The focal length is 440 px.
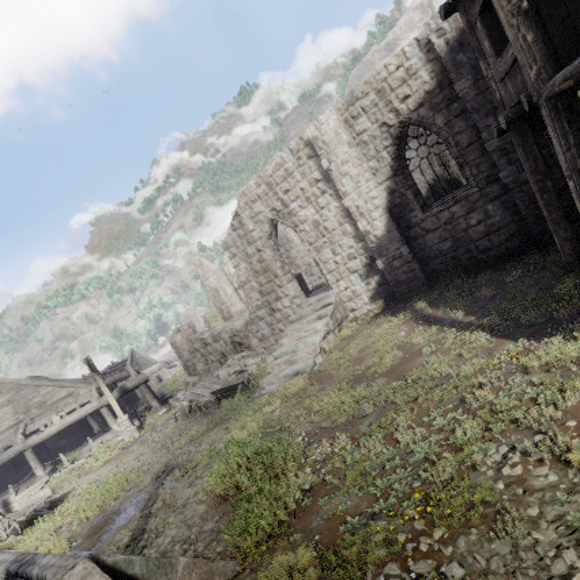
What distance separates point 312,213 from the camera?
18.2 m

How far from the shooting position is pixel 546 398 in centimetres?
598

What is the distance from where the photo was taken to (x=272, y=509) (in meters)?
6.76

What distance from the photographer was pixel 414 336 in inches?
513

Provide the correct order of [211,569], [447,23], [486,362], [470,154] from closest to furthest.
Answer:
[211,569] < [486,362] < [447,23] < [470,154]

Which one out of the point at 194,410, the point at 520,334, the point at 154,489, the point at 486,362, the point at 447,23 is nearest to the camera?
the point at 486,362

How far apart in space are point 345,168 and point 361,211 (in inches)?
66.8

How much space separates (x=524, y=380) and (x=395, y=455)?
2.35m

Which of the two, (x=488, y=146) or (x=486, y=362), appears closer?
(x=486, y=362)

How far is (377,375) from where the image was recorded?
12.4 m

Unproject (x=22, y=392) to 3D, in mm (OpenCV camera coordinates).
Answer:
(-15503, 5986, 24167)

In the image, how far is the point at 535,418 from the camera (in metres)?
5.78

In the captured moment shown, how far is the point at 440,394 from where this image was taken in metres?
7.75

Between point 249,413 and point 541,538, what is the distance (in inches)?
379

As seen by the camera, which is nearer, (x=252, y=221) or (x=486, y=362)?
(x=486, y=362)

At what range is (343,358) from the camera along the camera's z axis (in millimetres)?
15062

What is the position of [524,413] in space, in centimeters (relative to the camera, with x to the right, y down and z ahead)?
(306, 163, 574)

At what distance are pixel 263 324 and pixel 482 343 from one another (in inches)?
501

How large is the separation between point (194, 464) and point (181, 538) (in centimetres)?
375

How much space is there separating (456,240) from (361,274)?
3.88 metres

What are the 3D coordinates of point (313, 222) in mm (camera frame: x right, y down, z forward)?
(943, -2725, 18323)

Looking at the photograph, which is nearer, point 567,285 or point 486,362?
point 486,362

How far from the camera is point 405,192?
16.0 meters
